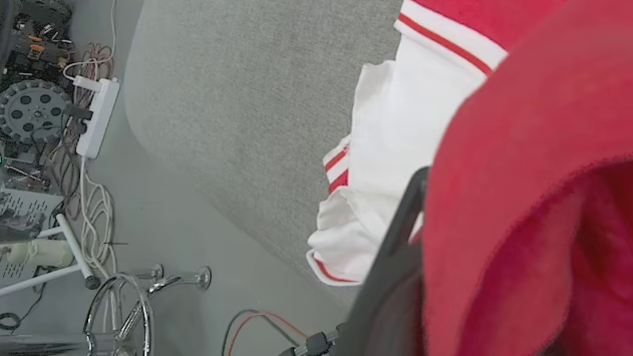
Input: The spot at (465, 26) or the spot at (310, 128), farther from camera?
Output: the spot at (310, 128)
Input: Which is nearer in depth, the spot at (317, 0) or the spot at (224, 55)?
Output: the spot at (317, 0)
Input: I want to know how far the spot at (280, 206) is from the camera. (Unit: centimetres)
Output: around 32.7 cm
